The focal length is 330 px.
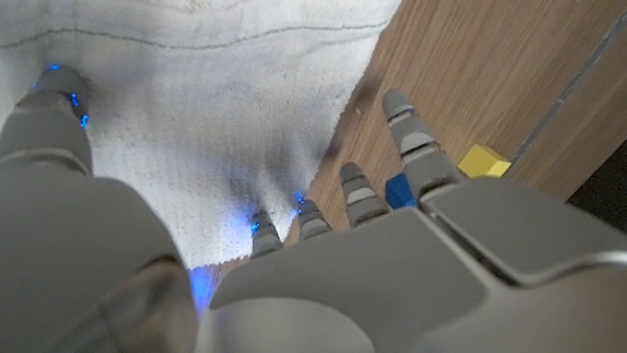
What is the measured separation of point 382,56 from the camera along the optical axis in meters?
0.195

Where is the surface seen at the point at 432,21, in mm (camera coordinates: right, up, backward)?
(66, 82, -197)

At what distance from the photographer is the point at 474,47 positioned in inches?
9.01

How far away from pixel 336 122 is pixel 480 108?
14.2 cm

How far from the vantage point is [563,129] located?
392mm

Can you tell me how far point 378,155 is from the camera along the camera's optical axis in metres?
0.258

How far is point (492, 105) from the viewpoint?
28.8 cm

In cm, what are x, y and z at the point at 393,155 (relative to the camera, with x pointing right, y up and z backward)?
(5.9, 1.6, -26.7)

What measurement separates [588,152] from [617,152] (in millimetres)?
83

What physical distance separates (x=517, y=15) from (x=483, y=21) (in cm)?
3.0

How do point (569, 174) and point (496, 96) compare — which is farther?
point (569, 174)

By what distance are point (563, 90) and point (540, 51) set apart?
82 mm

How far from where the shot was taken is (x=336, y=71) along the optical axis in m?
0.171

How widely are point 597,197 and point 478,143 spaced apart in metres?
0.354

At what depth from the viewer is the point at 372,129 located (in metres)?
0.235

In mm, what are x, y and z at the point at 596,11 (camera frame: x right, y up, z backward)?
(205, 113, -270)

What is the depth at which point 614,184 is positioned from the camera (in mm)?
531

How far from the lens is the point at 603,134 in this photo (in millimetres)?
457

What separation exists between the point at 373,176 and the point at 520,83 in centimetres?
13.5
